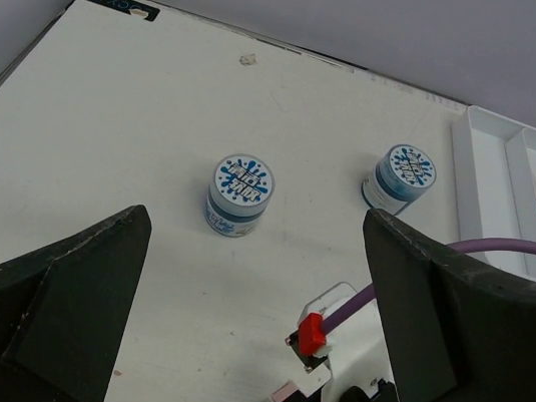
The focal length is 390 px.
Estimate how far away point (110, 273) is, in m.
0.116
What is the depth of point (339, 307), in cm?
24.1
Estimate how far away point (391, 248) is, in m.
0.117
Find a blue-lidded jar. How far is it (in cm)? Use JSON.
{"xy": [241, 185], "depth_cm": 39.1}
